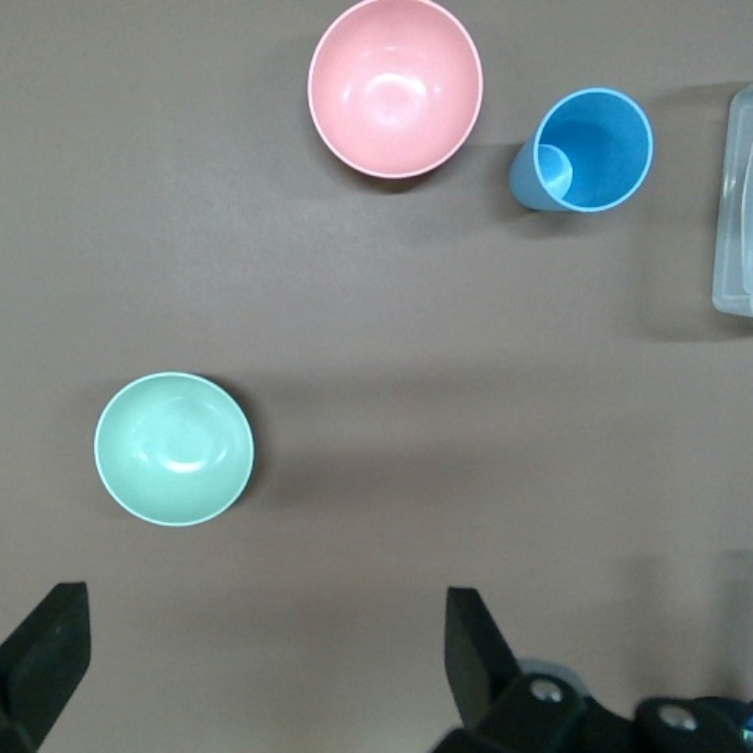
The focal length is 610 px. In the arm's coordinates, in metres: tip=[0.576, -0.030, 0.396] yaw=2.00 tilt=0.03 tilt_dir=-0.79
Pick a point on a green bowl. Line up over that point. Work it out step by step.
Green bowl: at (174, 440)
Where the gripper would land: (309, 389)
Gap right in the image ≈ -0.124 m
Gap up in the image ≈ -0.045 m
Image right, in the arm's axes = (cos(yaw), sin(yaw)) = (cos(2.00), sin(2.00)) = (-0.416, 0.909)
Image up, in the arm's axes = (-sin(yaw), cos(yaw)) = (-0.909, -0.416)
Move = gap right × image right + gap up × image up = -0.124 × (-0.416, 0.909) + (-0.045) × (-0.909, -0.416) = (0.092, -0.094) m
Target = tip + move = (0.576, -0.030) + (0.092, -0.094) = (0.668, -0.124) m
Distance to move = √(0.092² + (-0.094)²) = 0.132 m
Lined up before the move (within 0.02 m)? 0.132 ≥ 0.02, so no
